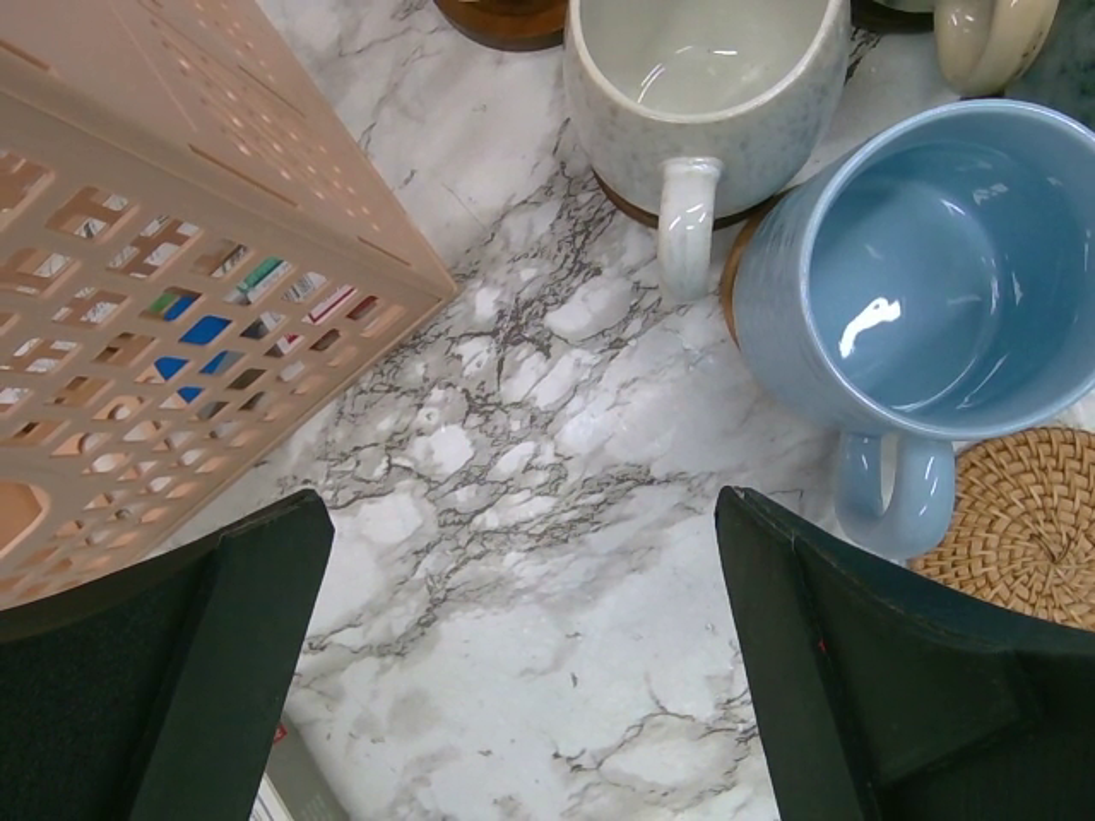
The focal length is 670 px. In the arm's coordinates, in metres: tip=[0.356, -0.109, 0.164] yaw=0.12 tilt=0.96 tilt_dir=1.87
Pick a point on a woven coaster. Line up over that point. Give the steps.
Woven coaster: pixel (1017, 551)
Where the gripper would land: (614, 481)
Offset right in the image ≈ 0.154 m
Offset up in the image ≈ -0.026 m
Image right, in the arm's axes = (cos(yaw), sin(yaw)) = (cos(0.12), sin(0.12)) = (0.993, 0.120)
Image up, in the arm's axes = (-sin(yaw), cos(yaw)) = (-0.120, 0.993)
Move = offset right × image right + offset up × image up = 0.154 × (0.993, 0.120) + (-0.026) × (-0.120, 0.993) = (0.156, -0.007) m
Target = tip + move = (0.356, -0.109) + (0.156, -0.007) = (0.512, -0.116) m
Length of the move = √(0.156² + (-0.007)²) = 0.156 m
Lined up before the move (within 0.02 m)? 0.156 ≥ 0.02, so no
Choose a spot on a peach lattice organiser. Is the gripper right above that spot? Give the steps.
Peach lattice organiser: pixel (211, 260)
Where the gripper would land: (614, 481)
Offset right in the image ≈ -0.095 m
Offset up in the image ≈ 0.066 m
Image right, in the arm's axes = (cos(yaw), sin(yaw)) = (cos(0.12), sin(0.12)) = (0.993, 0.120)
Image up, in the arm's axes = (-sin(yaw), cos(yaw)) = (-0.120, 0.993)
Move = offset right × image right + offset up × image up = -0.095 × (0.993, 0.120) + 0.066 × (-0.120, 0.993) = (-0.102, 0.054) m
Target = tip + move = (0.356, -0.109) + (-0.102, 0.054) = (0.254, -0.055) m
Length of the move = √((-0.102)² + 0.054²) = 0.115 m
Lined up (within 0.02 m)? 0.115 ≥ 0.02, so no
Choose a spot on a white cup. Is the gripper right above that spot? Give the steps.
White cup: pixel (705, 98)
Where the gripper would land: (614, 481)
Offset right in the image ≈ 0.042 m
Offset up in the image ≈ 0.156 m
Image right, in the arm's axes = (cos(yaw), sin(yaw)) = (cos(0.12), sin(0.12)) = (0.993, 0.120)
Image up, in the arm's axes = (-sin(yaw), cos(yaw)) = (-0.120, 0.993)
Move = offset right × image right + offset up × image up = 0.042 × (0.993, 0.120) + 0.156 × (-0.120, 0.993) = (0.023, 0.160) m
Target = tip + move = (0.356, -0.109) + (0.023, 0.160) = (0.379, 0.051) m
Length of the move = √(0.023² + 0.160²) = 0.162 m
Lined up (within 0.02 m)? 0.162 ≥ 0.02, so no
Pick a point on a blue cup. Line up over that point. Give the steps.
Blue cup: pixel (914, 289)
Where the gripper would land: (614, 481)
Offset right in the image ≈ 0.119 m
Offset up in the image ≈ 0.073 m
Image right, in the arm's axes = (cos(yaw), sin(yaw)) = (cos(0.12), sin(0.12)) = (0.993, 0.120)
Image up, in the arm's axes = (-sin(yaw), cos(yaw)) = (-0.120, 0.993)
Move = offset right × image right + offset up × image up = 0.119 × (0.993, 0.120) + 0.073 × (-0.120, 0.993) = (0.109, 0.087) m
Target = tip + move = (0.356, -0.109) + (0.109, 0.087) = (0.465, -0.022) m
Length of the move = √(0.109² + 0.087²) = 0.139 m
Lined up before the move (within 0.02 m)? 0.139 ≥ 0.02, so no
